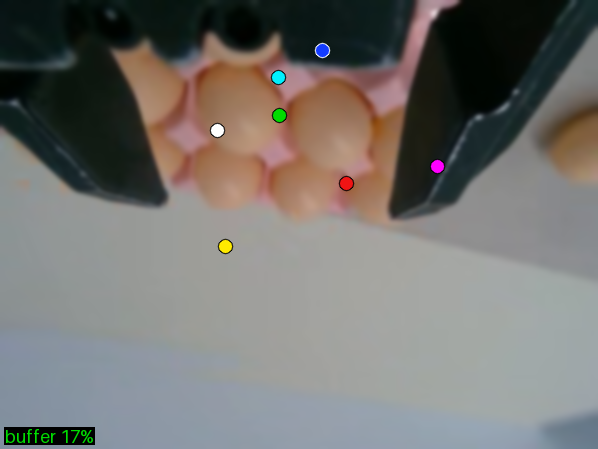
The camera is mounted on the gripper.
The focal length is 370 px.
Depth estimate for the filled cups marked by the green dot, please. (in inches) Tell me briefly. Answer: Looks like 6.7in.
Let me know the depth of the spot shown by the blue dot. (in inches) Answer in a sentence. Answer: The spot shown by the blue dot sits about 2.0in away.
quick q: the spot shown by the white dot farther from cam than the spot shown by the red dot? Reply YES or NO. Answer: NO
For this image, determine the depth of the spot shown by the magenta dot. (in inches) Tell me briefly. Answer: About 2.6in.
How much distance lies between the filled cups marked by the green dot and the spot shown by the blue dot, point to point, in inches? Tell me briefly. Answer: Roughly 4.8in in a straight line.
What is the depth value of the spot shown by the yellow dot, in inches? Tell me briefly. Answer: 12.9in from the camera.
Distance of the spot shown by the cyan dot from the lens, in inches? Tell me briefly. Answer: Roughly 6.2in from the viewpoint.
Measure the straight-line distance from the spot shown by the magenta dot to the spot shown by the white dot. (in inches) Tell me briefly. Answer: Roughly 4.8in in a straight line.
